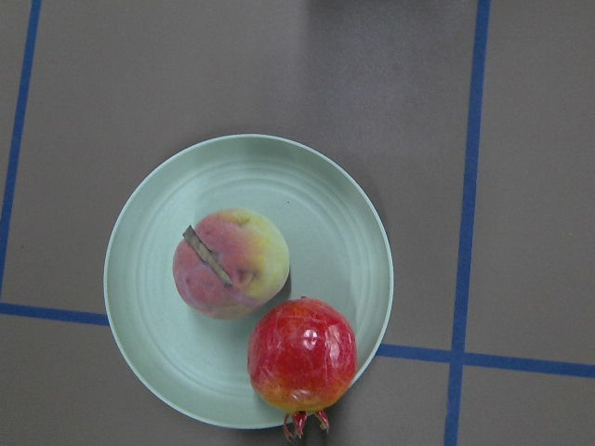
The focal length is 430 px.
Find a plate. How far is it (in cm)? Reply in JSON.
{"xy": [187, 355], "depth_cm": 35.6}
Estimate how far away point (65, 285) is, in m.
0.381
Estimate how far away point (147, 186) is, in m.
0.349
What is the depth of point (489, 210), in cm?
34.2
